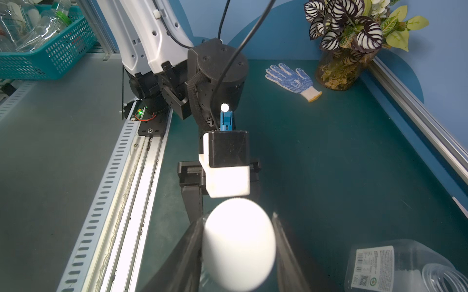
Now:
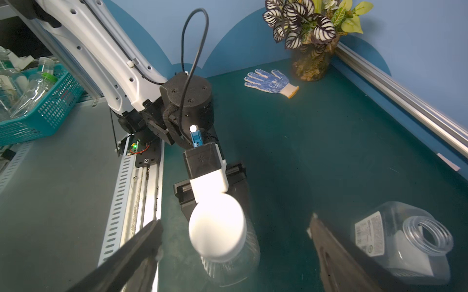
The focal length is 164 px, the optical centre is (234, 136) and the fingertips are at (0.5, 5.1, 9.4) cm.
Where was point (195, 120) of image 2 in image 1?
[221, 99]
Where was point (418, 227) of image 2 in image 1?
[441, 278]
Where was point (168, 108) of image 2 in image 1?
[196, 76]
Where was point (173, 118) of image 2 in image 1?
[195, 90]
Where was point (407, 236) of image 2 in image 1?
[425, 283]
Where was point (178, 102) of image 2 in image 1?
[208, 72]
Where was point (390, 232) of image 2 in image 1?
[403, 272]
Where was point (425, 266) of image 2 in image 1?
out of view
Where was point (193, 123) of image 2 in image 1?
[222, 101]
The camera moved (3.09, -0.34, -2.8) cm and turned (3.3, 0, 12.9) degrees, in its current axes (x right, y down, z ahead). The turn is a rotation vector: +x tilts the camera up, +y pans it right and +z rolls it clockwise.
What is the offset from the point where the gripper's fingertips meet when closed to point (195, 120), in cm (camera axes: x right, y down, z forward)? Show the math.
Same point in image 1: (221, 99)
Lens distortion: small
With the camera's turn undone = (221, 99) rotated by (-3.3, 0, -12.9) degrees = (214, 113)
Shift in x = 214 - 195 = 19 px
Pixels from centre = 214 - 234 = -20 px
Depth = (focal length * move right - pixels from centre * move ahead) / shift = (164 * 3.09 - (-20) * (-2.8)) / 19 = (506.76 - 56) / 19 = 450.76 / 19 = 23.7 cm
Right of the camera = (x - centre x) * depth / focal length = (195 - 234) * 23.7 / 164 = -5.6 cm
Down from the camera = (y - centre y) * depth / focal length = (120 - 136) * 23.7 / 164 = -2.3 cm
Offset = (right, down, depth) - fingertips = (-5.6, -2.3, 23.7) - (0.5, 5.1, 9.4) = (-6.1, -7.4, 14.3) cm
Between the fingers? no
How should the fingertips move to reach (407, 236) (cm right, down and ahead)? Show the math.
Same point in image 1: (425, 283)
Lens distortion: small
With the camera's turn undone = (425, 283) rotated by (-3.3, 0, -12.9) degrees = (464, 251)
Shift in x = 464 - 407 = 57 px
Pixels from centre = 464 - 234 = 230 px
Depth = (focal length * move right - pixels from centre * move ahead) / shift = (164 * 3.09 - 230 * (-2.8)) / 57 = (506.76 - (-644)) / 57 = 1150.76 / 57 = 20.2 cm
Right of the camera ~ 21.3 cm
Down from the camera ~ 11.6 cm
Offset = (right, down, depth) - fingertips = (21.3, 11.6, 20.2) - (0.5, 5.1, 9.4) = (20.8, 6.5, 10.8) cm
Between the fingers? no
